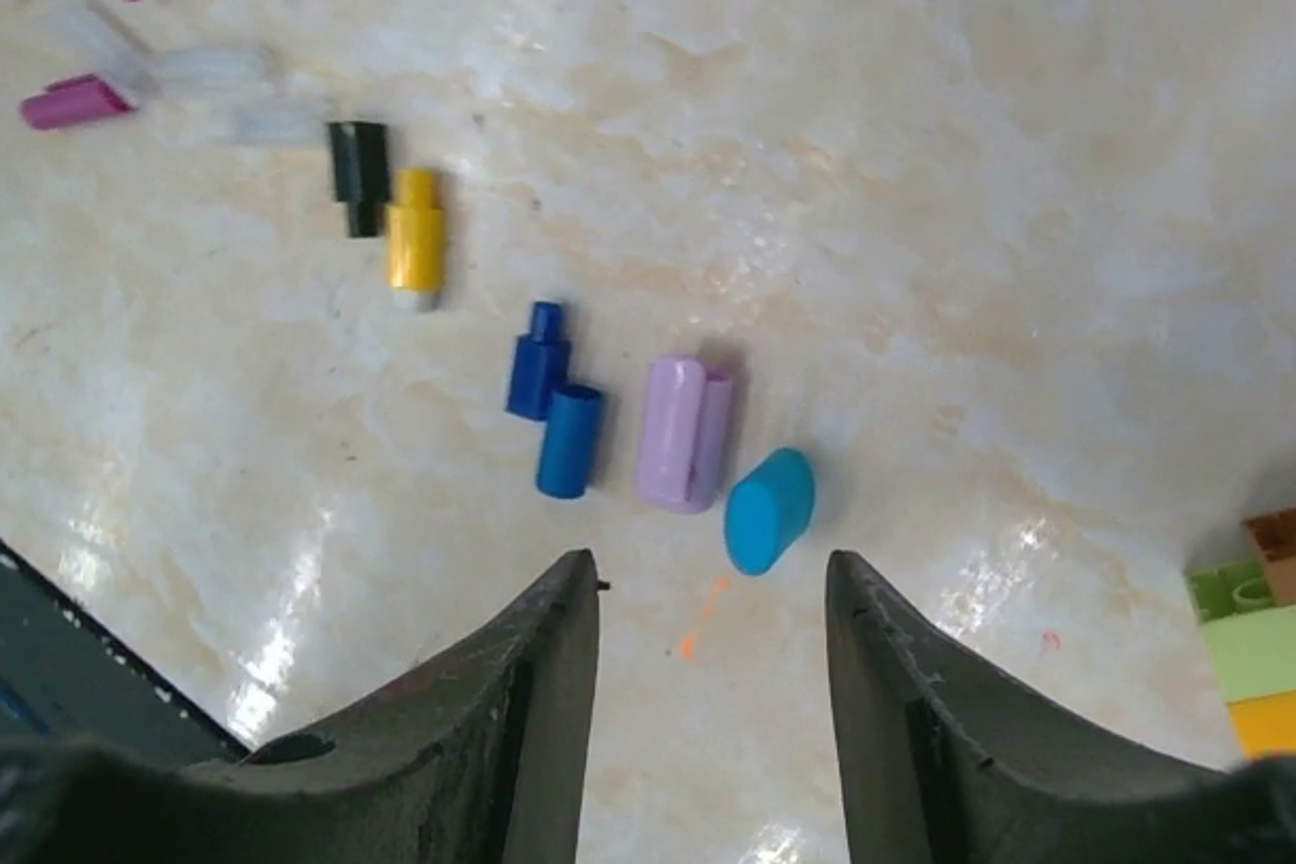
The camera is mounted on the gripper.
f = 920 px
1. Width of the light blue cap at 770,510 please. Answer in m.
0.022
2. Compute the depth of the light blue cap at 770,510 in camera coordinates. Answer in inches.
9.0
